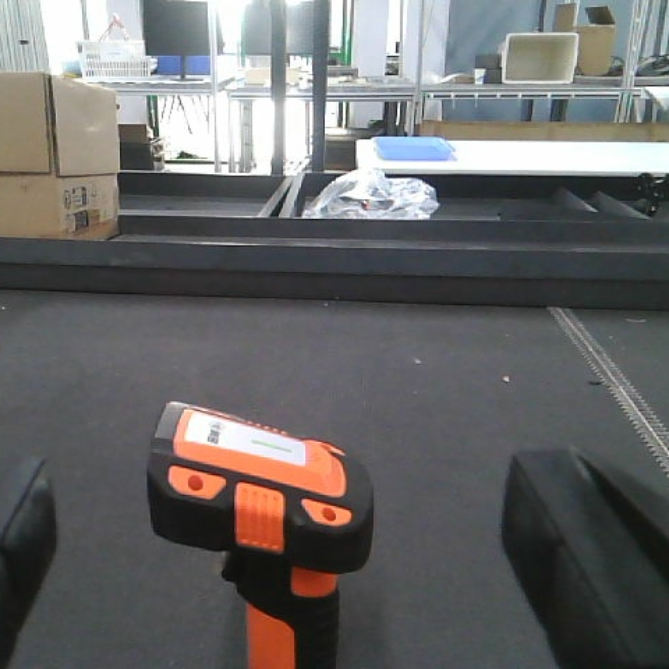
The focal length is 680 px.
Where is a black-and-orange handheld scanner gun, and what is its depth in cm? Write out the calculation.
Pixel: (273, 498)
Opposite edges: (151, 516), (345, 572)
Span in the image = √((345 - 151)² + (572 - 516)²) = 202 px
Physical span ≈ 8.6 cm
Distance from the camera = focal length × physical span / span in the image = 680 × 8.6 / 202 = 29.0 cm
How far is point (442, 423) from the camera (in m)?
0.654
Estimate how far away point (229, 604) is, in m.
0.452
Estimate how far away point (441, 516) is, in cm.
53.1
